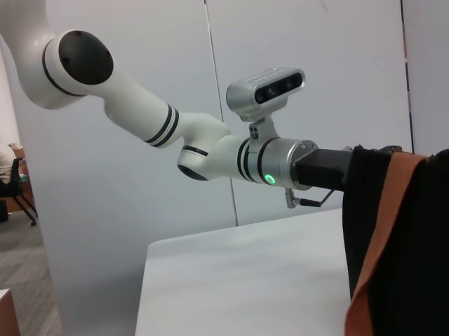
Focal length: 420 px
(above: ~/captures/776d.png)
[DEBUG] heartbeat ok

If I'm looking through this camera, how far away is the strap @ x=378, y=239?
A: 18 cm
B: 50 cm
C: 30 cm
C
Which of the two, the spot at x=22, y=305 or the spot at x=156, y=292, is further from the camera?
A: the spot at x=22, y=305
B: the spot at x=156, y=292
A
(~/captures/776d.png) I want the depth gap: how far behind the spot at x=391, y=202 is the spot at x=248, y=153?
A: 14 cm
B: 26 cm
B
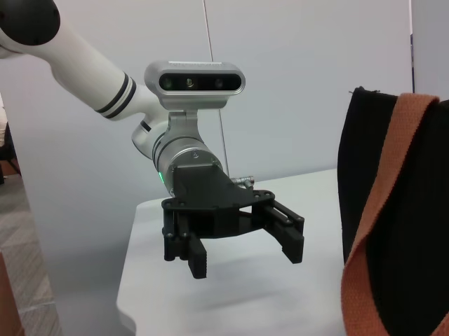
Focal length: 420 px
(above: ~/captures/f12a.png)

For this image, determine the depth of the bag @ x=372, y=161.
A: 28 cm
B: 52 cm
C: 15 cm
A
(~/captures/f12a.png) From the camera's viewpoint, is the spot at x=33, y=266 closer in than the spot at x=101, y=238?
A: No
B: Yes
A
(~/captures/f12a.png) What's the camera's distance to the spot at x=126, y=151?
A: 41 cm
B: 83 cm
B
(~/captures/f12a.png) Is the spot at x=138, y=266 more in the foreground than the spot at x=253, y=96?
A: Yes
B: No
A
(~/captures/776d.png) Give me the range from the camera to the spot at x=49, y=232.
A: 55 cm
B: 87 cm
B
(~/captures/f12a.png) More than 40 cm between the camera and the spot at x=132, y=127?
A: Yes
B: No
A
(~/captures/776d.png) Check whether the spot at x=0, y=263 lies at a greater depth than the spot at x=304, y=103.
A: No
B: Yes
B
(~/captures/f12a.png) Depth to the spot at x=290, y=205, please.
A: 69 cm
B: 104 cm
A
